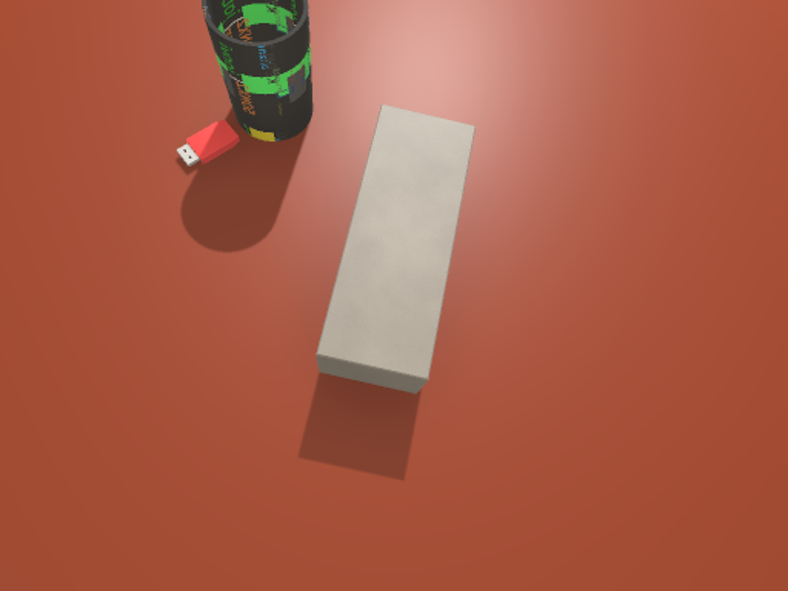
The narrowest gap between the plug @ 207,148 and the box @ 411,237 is 9.4 centimeters.
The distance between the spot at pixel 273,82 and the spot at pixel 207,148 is 7.5 centimeters.
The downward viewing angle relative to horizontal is 71°.
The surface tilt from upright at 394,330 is 90°.
